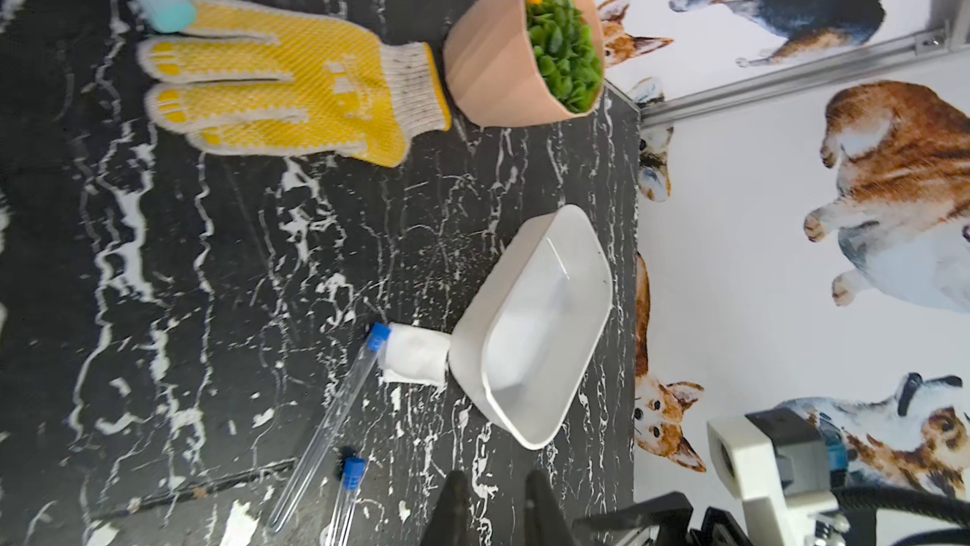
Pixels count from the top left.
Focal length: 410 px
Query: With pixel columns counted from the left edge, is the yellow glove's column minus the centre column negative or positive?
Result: Negative.
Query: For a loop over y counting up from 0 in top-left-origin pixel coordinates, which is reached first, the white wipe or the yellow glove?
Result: The yellow glove.
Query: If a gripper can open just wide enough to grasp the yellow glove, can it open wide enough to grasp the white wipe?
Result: Yes.
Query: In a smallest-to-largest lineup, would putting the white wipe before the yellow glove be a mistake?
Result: No.
